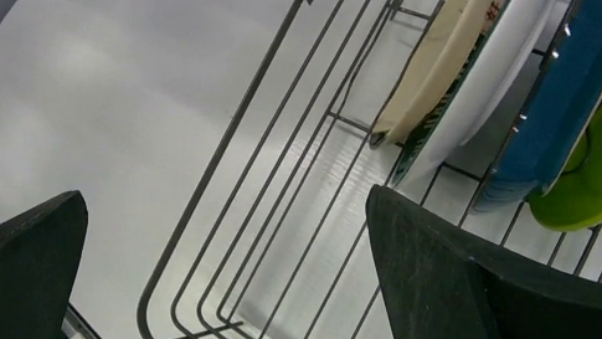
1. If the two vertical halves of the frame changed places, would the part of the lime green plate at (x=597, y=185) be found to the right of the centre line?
no
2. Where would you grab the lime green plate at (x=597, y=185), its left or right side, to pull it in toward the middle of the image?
left
